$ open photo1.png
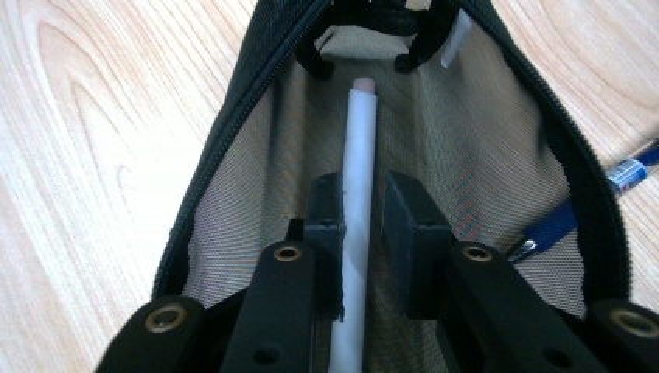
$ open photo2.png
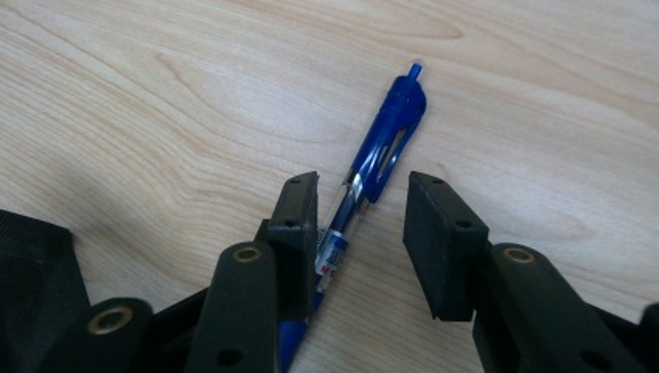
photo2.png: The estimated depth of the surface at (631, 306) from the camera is 0.110m.
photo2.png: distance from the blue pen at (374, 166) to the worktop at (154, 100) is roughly 0.102m
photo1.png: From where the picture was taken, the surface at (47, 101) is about 0.159m away.
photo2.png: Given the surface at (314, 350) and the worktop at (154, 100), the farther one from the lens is the worktop at (154, 100).
